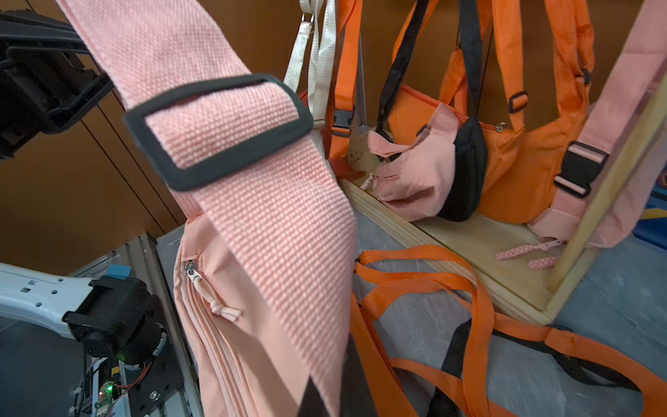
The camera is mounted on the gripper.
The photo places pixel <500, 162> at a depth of 393 millimeters.
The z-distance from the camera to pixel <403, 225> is 526 millimeters.
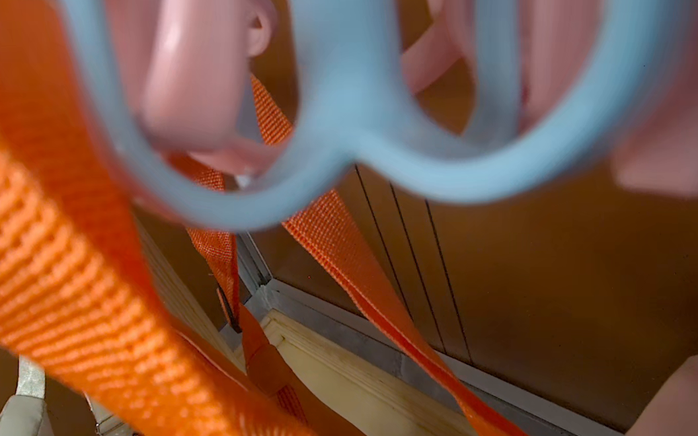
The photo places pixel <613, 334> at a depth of 418 millimeters.
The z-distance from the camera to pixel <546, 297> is 434 millimeters.
